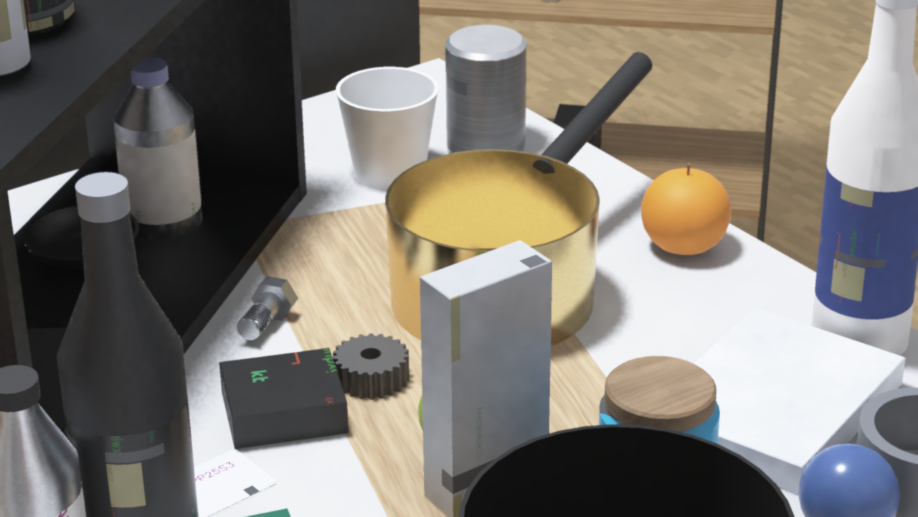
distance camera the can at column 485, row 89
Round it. 1.8 metres.
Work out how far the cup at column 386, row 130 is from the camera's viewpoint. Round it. 1.7 metres.
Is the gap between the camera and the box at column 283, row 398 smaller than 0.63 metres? No.
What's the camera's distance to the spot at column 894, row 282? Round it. 1.5 metres.
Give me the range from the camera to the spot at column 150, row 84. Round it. 1.6 metres.
